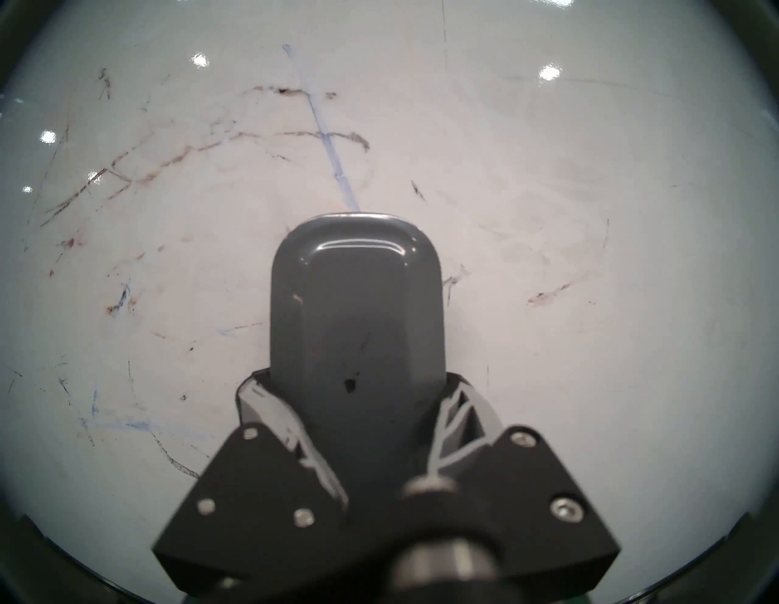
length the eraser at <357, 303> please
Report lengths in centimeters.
about 9.2 cm
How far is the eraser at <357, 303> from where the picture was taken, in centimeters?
about 9.4 cm
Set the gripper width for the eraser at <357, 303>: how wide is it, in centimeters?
about 5.8 cm
